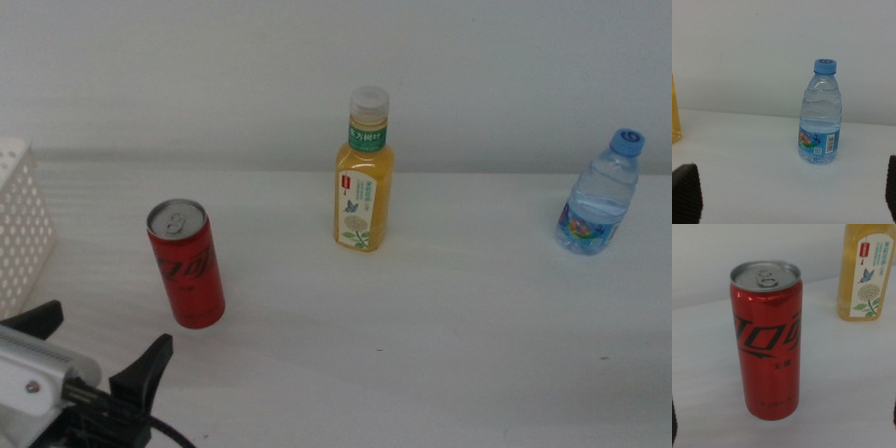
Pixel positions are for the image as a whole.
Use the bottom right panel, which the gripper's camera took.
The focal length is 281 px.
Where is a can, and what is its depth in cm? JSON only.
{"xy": [764, 348], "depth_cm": 22.1}
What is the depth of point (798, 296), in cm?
21.5
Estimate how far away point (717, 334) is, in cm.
40.9
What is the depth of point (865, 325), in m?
0.417
